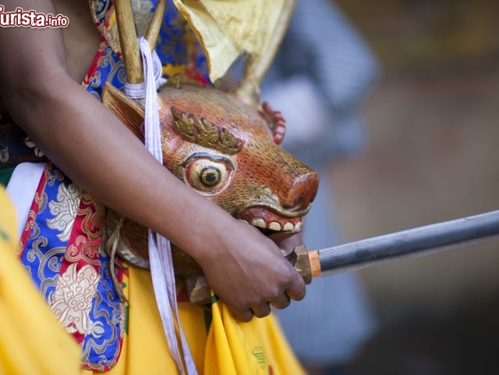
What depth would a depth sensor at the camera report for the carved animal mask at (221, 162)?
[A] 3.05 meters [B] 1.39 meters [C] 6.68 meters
B
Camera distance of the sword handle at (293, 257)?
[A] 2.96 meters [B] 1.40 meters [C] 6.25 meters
B
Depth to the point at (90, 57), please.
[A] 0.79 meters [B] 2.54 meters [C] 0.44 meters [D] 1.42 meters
D
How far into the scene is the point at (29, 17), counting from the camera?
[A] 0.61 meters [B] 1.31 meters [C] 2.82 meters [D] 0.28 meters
B
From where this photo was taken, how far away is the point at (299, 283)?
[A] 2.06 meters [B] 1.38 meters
B
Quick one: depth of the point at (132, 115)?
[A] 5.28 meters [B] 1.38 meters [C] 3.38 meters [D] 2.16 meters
B
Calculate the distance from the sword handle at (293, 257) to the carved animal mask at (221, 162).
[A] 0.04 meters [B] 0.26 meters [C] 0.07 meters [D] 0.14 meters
D
